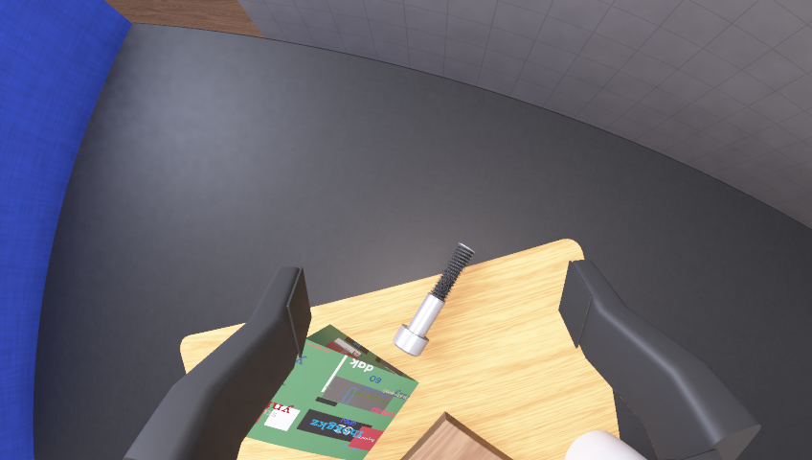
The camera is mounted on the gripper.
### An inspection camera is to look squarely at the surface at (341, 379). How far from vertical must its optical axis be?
40°.

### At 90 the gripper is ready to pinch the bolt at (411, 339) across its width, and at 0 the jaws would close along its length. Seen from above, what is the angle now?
58°.

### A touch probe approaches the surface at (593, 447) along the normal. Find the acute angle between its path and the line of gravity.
87°.

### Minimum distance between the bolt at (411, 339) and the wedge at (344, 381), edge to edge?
1.9 cm.

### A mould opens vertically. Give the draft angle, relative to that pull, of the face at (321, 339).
1°.

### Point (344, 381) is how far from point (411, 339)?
5.8 cm.

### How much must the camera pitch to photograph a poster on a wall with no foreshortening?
84°.

